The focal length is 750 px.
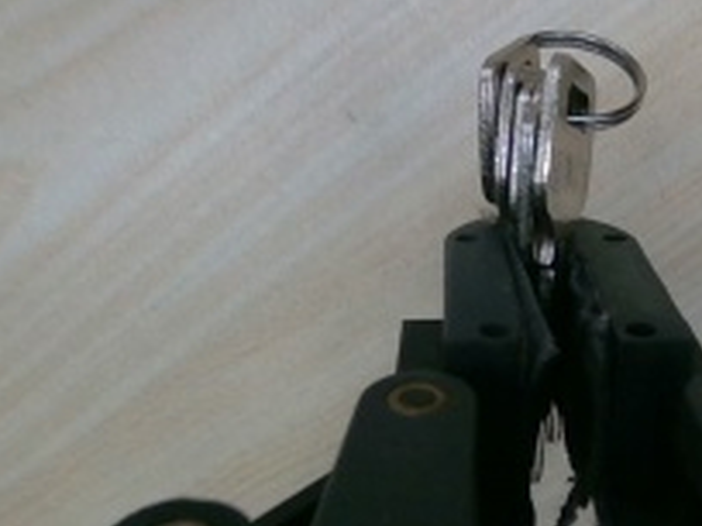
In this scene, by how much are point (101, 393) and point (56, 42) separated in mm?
73

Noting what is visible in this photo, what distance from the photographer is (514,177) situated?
0.104 m

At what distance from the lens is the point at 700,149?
0.452 ft

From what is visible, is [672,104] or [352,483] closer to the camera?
[352,483]

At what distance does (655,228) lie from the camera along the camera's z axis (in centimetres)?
14.2

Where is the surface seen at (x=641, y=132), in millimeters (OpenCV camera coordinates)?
(57, -26, 140)

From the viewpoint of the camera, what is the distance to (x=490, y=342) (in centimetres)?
7.8

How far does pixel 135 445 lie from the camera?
6.71 inches

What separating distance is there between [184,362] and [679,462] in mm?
114

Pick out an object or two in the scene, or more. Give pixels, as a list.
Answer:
- split ring (597,80)

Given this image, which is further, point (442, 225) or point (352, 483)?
point (442, 225)

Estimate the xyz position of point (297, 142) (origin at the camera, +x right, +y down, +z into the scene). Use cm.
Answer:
(-1.0, -2.5, 15.4)

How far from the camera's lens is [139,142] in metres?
0.161

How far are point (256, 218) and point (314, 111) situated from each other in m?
0.025

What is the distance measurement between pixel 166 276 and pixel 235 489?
48 millimetres

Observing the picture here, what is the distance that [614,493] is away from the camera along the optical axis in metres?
0.078

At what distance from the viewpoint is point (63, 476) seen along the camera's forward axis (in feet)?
0.573

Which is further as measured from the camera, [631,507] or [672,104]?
[672,104]
